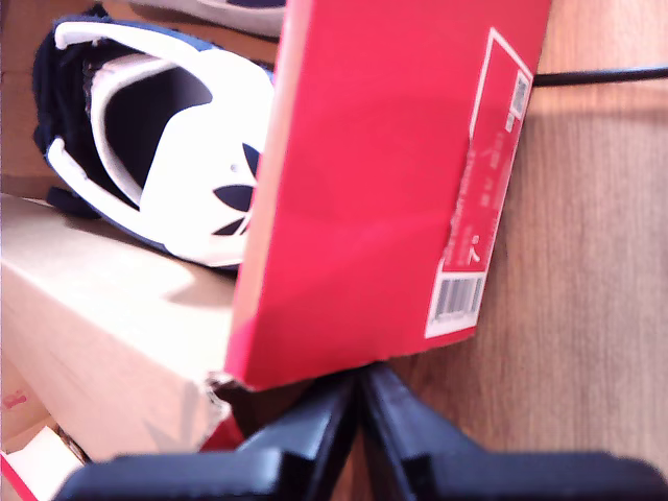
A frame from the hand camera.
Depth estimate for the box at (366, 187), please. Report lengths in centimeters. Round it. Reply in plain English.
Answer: Looking through the camera, the box at (366, 187) is about 10cm away.
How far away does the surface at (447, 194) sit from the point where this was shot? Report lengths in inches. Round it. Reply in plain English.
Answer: The z-distance from the camera to the surface at (447, 194) is 5in.
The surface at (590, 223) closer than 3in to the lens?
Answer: no
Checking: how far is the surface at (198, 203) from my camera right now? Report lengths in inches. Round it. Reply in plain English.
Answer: The surface at (198, 203) sits 6in from the camera.
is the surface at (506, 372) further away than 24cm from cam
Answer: no
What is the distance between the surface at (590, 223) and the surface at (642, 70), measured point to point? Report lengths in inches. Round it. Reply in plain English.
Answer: The distance from the surface at (590, 223) to the surface at (642, 70) is 2in.
